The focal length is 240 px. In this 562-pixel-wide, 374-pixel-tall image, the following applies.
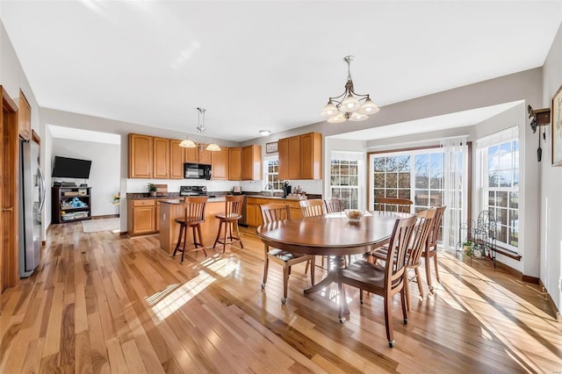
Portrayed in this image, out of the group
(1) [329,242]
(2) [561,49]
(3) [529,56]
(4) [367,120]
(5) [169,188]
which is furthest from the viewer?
(5) [169,188]

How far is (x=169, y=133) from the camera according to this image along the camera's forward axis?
227 inches

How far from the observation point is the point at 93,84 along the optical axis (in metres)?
3.20

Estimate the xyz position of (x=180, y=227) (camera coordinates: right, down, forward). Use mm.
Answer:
(-1649, 670, 3871)

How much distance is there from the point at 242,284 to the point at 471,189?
407cm

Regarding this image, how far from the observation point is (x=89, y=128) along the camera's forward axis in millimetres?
4680

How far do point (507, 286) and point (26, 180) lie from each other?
578 cm

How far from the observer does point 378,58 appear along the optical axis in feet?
8.18

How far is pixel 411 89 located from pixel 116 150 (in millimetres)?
8930

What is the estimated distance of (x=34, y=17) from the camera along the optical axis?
1.97 meters

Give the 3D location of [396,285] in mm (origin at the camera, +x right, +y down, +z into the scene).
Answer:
(919, 786, 1879)

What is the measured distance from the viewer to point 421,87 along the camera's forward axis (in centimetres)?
322

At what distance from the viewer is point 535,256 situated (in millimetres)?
2727

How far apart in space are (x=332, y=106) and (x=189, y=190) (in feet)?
16.0

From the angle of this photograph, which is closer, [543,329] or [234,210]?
[543,329]

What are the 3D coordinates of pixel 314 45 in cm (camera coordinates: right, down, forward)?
(32, -136, 226)

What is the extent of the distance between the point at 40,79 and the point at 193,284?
334 centimetres

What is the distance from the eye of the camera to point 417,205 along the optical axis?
187 inches

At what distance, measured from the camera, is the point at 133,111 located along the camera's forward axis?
441 cm

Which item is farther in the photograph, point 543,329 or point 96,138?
point 96,138

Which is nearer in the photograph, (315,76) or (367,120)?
(315,76)

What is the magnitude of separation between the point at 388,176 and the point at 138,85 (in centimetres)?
482

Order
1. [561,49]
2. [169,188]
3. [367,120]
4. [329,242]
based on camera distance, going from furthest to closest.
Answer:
1. [169,188]
2. [367,120]
3. [561,49]
4. [329,242]
